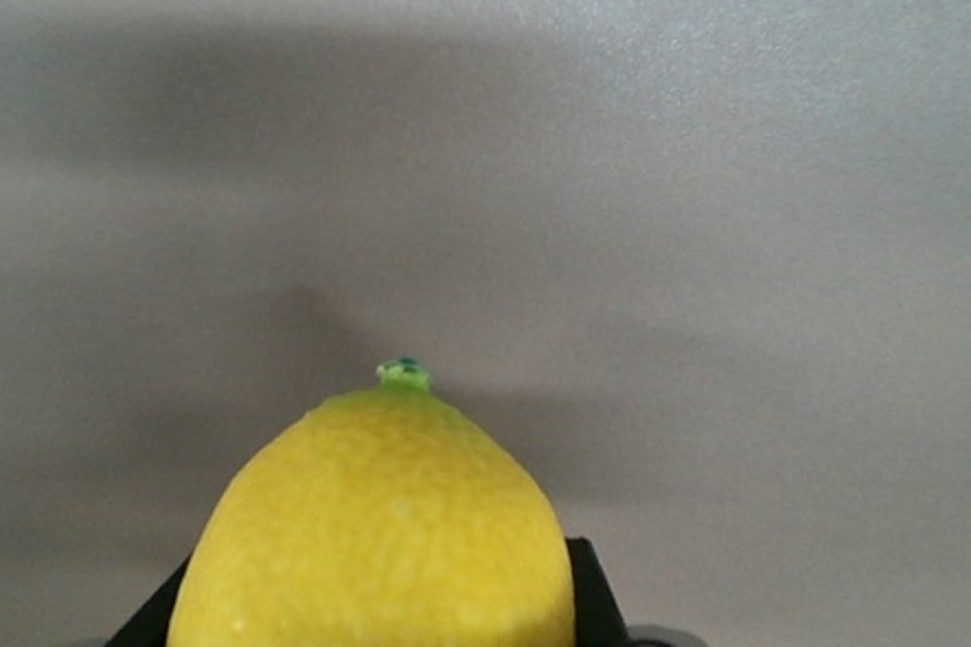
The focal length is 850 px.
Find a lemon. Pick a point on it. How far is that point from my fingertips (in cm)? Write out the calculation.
Where the fingertips would meet: at (389, 573), depth ~ 16.4 cm
Lemon: at (369, 632), depth ~ 10.3 cm
Ahead = object depth - fingertip depth = 10.3 - 16.4 = -6.1 cm
Right of the fingertips ~ 0.2 cm
Down from the fingertips ~ -1.5 cm
Straight-line distance = sqrt(ahead**2 + right**2 + down**2) = sqrt((-6.1)**2 + 0.2**2 + (-1.5)**2) = 6.3 cm
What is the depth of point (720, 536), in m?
0.214
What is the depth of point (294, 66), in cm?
18.9
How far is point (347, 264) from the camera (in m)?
0.200
